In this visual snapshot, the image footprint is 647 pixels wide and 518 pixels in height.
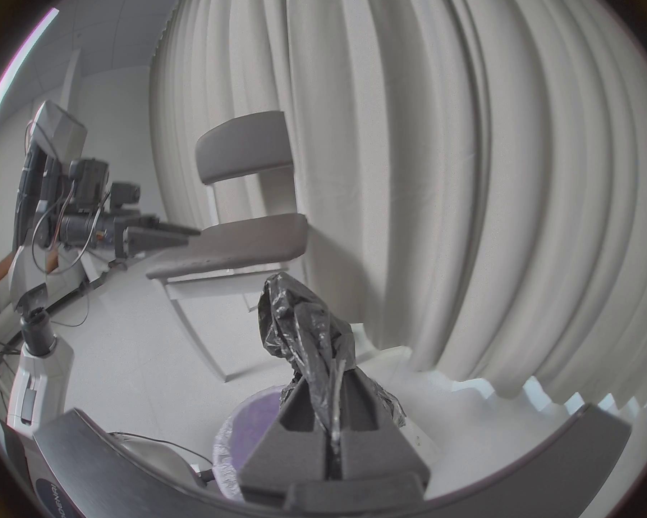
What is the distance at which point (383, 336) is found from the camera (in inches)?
20.86

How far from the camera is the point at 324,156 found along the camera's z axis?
441mm

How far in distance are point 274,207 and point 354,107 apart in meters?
0.49

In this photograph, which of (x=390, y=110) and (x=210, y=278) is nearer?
(x=390, y=110)

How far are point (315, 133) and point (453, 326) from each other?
59.5cm

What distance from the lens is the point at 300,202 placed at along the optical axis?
627 millimetres

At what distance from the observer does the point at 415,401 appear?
403 millimetres

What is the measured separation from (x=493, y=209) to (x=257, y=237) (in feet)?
1.45

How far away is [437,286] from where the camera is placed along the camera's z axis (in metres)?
0.34

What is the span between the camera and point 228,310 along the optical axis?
863mm

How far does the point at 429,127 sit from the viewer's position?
288mm

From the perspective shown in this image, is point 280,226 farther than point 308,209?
No

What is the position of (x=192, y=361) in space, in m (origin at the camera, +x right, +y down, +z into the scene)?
(-0.516, 0.394, 0.574)

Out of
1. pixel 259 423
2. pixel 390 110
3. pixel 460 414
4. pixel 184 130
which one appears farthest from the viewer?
pixel 184 130

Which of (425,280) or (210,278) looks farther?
(425,280)

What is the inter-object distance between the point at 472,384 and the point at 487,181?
0.57m

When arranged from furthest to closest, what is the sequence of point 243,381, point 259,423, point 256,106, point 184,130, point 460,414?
point 184,130, point 256,106, point 243,381, point 460,414, point 259,423

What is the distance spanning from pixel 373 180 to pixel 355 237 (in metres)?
0.18

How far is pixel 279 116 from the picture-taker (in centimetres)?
50.1

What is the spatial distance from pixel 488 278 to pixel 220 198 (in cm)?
107.8

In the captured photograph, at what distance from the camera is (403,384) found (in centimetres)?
46.2

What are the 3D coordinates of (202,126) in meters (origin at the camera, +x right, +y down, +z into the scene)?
(-0.666, -0.726, 0.775)

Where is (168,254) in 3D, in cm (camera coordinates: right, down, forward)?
(-36.2, -1.3, 35.6)
